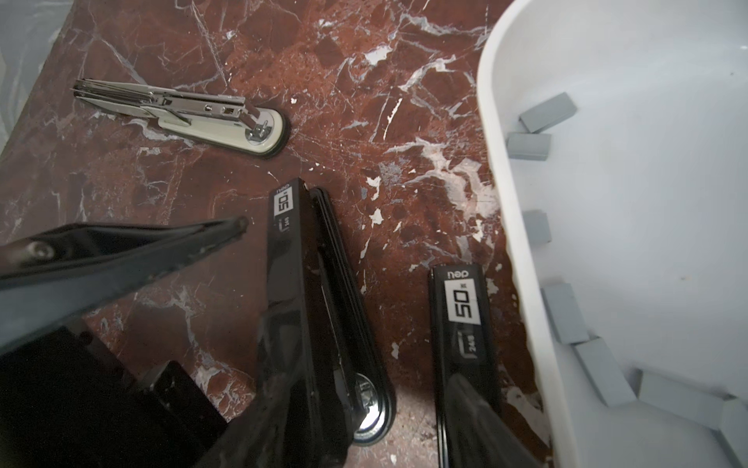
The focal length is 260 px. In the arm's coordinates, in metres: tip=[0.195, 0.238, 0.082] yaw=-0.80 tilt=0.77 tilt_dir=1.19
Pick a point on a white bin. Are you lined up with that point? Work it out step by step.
White bin: at (509, 227)
Spot straight below the gripper: (405, 350)
Error right in the image ≈ 0.054 m
Error up in the image ≈ 0.052 m
Image right, in the arm's axes = (cos(yaw), sin(yaw)) = (cos(-0.80), sin(-0.80)) = (0.697, -0.717)
Image up, in the arm's axes = (-sin(yaw), cos(yaw)) = (0.717, 0.697)
Move = error right * image right + error up * image up = 0.054 * (0.697, -0.717) + 0.052 * (0.717, 0.697) = (0.075, -0.002) m
Target = tip + move = (0.195, 0.238) + (0.075, -0.002) = (0.270, 0.236) m
Distance to move = sqrt(0.075^2 + (-0.002)^2) = 0.075 m
Lined up (within 0.02 m)? 0.075 >= 0.02, so no
